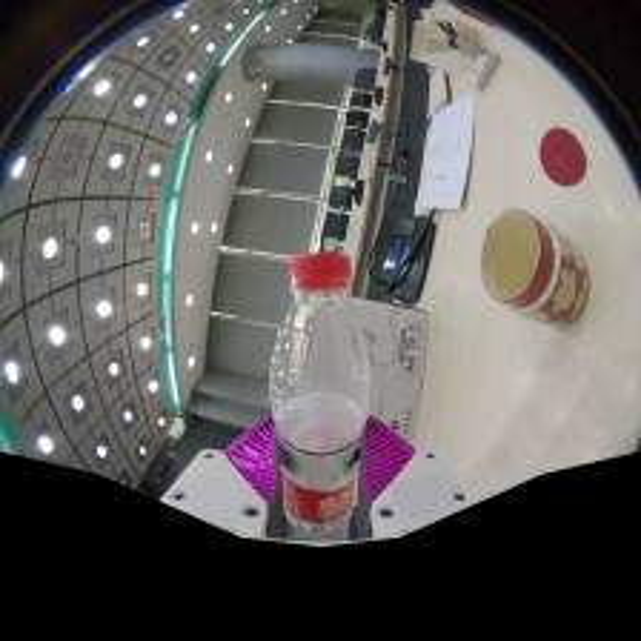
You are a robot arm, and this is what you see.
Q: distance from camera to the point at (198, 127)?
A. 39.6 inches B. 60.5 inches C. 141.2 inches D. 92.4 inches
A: D. 92.4 inches
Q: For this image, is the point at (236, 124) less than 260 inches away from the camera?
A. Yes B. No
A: A. Yes
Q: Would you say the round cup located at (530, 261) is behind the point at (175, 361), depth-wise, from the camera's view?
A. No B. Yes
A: A. No
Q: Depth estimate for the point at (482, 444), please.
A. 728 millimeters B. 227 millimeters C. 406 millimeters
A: B. 227 millimeters
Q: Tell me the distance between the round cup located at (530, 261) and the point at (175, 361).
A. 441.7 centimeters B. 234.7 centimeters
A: A. 441.7 centimeters
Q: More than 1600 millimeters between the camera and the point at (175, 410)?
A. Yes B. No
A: A. Yes
